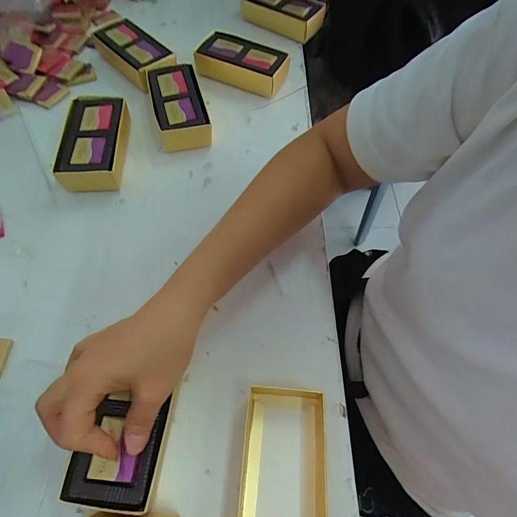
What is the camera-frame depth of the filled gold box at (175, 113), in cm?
41.6
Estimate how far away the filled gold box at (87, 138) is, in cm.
38.5
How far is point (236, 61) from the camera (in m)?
0.441
